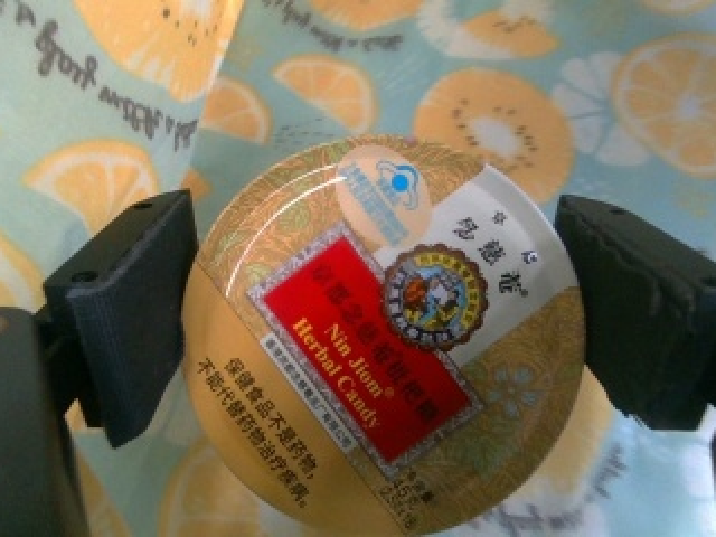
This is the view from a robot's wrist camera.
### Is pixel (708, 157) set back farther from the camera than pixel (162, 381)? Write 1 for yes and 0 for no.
1

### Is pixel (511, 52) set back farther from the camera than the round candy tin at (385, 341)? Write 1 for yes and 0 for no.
1

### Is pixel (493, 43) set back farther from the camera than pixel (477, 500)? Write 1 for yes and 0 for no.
1

